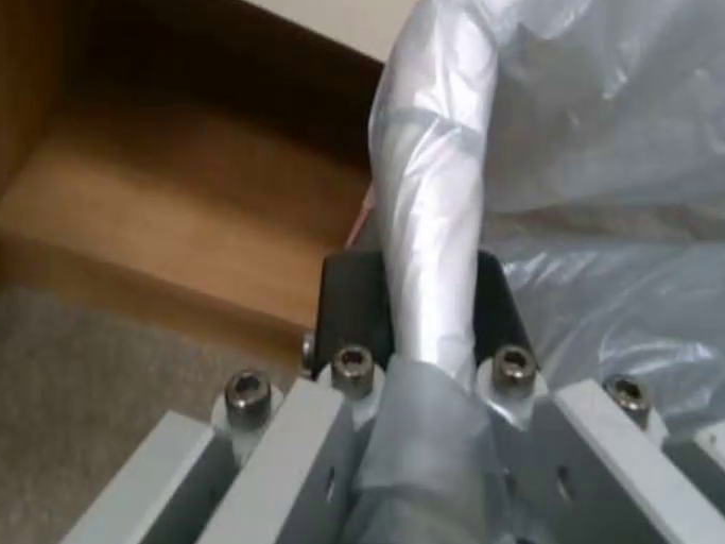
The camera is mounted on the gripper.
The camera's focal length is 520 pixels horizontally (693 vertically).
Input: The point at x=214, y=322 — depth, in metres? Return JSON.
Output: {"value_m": 0.487}
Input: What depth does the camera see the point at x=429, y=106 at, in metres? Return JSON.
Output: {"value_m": 0.116}
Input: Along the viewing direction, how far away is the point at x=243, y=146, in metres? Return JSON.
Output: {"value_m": 0.581}
